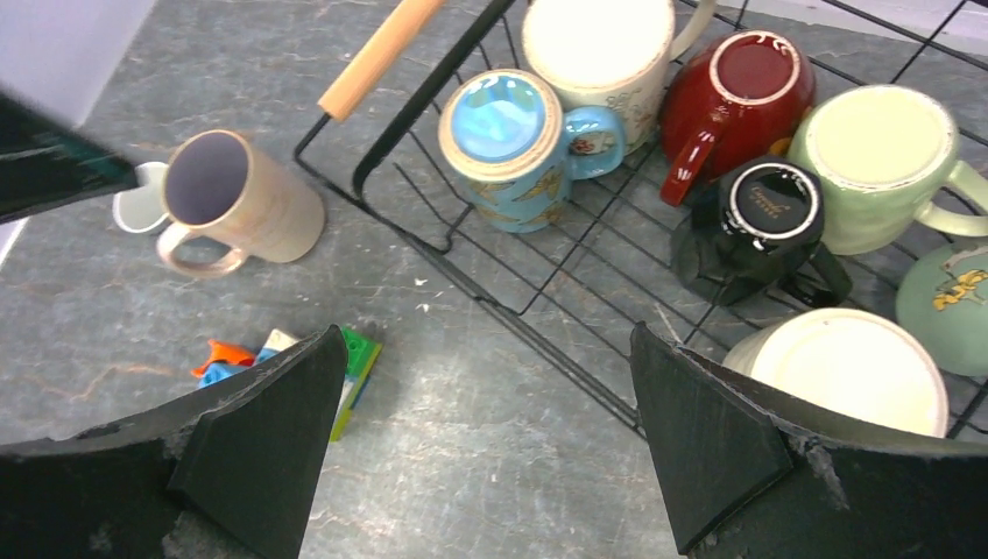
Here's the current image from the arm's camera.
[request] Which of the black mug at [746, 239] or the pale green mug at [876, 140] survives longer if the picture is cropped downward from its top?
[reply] the black mug
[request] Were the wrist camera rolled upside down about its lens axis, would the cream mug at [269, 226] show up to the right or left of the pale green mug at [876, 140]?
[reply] right
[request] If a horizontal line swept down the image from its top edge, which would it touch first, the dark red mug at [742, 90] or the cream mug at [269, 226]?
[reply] the dark red mug
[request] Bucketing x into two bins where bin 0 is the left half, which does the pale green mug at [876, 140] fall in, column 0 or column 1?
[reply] column 1
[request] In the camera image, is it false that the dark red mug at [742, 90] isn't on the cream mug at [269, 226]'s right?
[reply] yes
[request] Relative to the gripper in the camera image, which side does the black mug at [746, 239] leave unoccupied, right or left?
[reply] left
